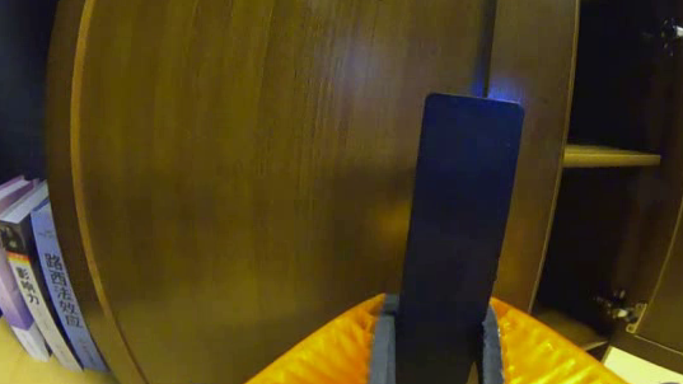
Depth reading at the spot at (674, 317)?
13.2 inches
What is the depth value of the spot at (503, 360)?
3.9 inches
Which is the more distant of the spot at (405, 202) and the spot at (608, 173)?
the spot at (608, 173)
How far is the spot at (405, 202) from the spot at (400, 144)?
1.1 inches
the depth at the spot at (400, 144)?
6.5 inches
Please give distance of the spot at (608, 173) from the spot at (242, 251).
17.7 inches
